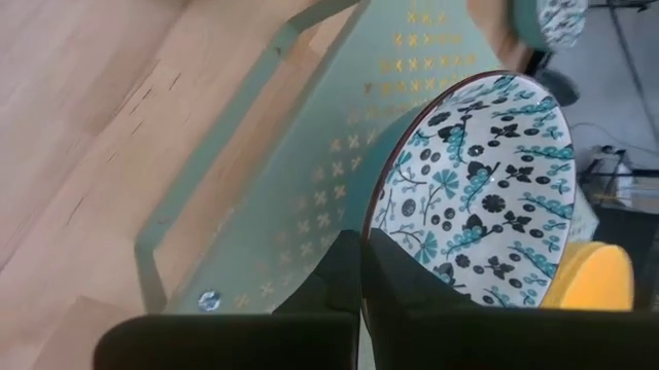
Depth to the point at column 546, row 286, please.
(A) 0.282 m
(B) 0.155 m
B
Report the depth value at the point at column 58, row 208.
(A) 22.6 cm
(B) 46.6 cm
A
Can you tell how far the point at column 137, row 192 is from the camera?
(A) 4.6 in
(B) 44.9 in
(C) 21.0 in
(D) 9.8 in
D
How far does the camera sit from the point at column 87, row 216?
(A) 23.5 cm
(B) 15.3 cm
A
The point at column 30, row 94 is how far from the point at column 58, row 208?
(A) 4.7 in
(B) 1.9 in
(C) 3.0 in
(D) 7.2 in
C
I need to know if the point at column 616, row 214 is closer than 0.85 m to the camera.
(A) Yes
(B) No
B
